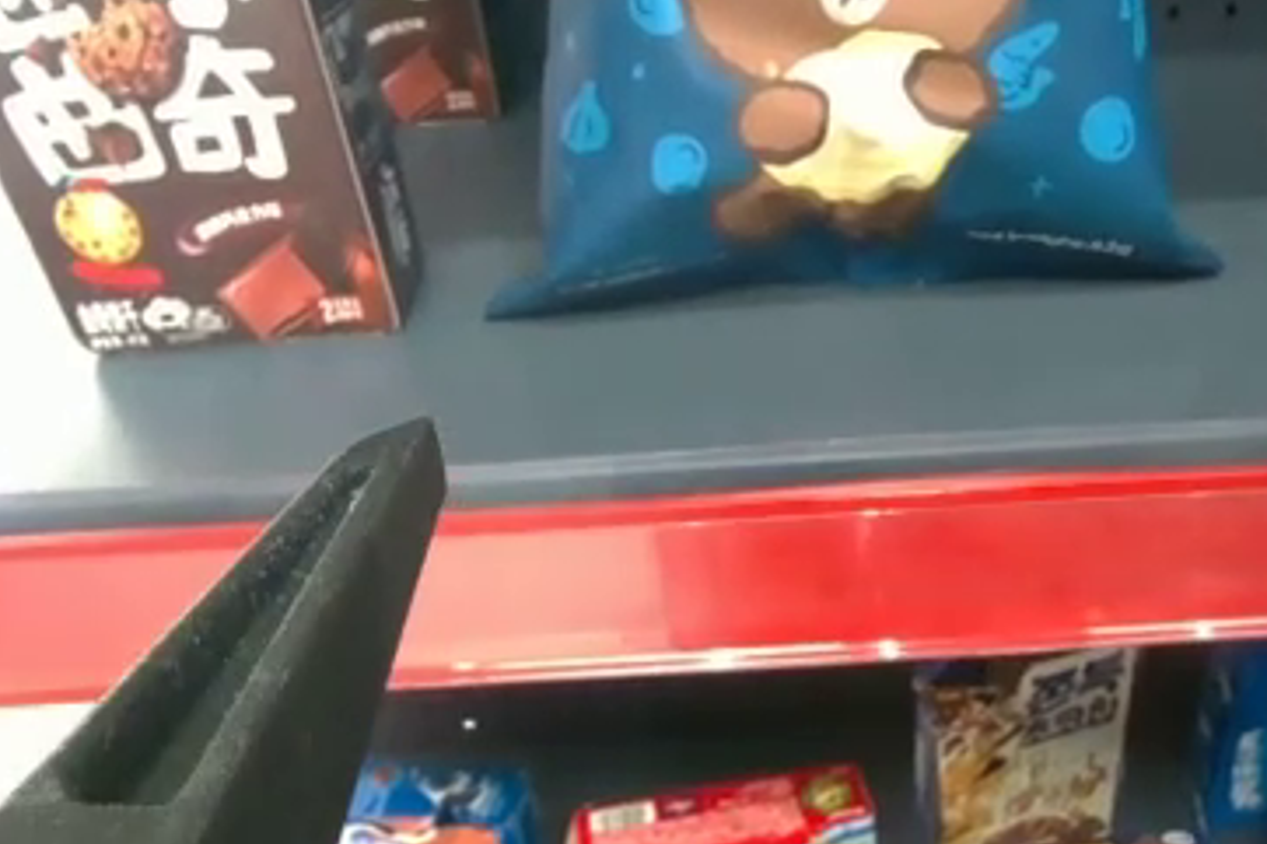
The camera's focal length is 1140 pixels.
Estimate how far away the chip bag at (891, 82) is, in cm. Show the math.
Physical size ≈ 16.0 cm
Opposite edges: (542, 103), (1147, 68)
Size in the image = √((1147 - 542)² + (103 - 68)²) = 606 px
Depth = focal length × physical size / size in the image = 1140 × 16.0 / 606 = 30.1 cm
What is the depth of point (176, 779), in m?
0.08
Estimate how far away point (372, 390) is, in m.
0.30
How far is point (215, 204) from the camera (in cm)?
29.7
